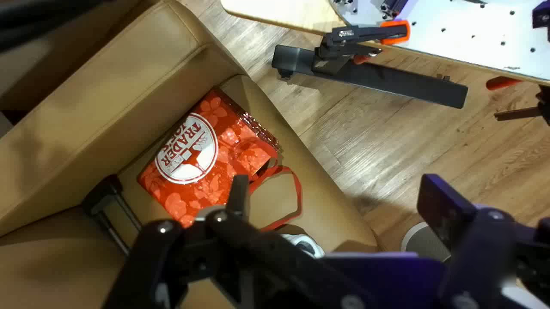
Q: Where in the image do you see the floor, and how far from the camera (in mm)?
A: (365, 141), 1211 mm
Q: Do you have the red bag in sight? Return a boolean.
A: True
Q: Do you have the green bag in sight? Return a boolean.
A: False
